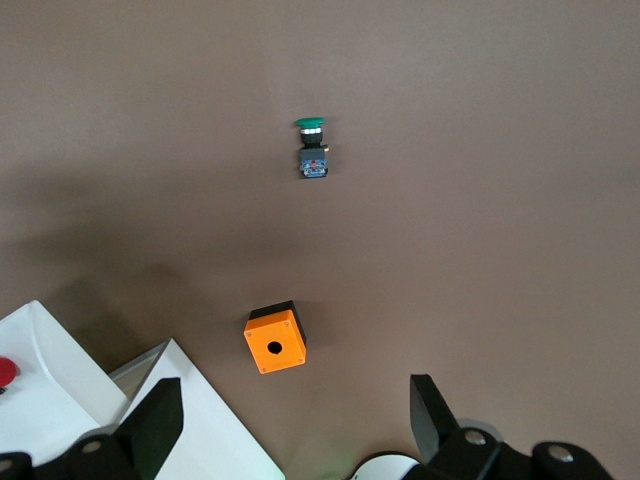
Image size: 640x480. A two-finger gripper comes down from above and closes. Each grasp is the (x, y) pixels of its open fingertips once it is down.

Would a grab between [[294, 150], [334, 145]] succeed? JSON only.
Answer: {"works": true}

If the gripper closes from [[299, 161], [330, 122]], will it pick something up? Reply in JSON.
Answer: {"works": false, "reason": "finger_hits_object"}

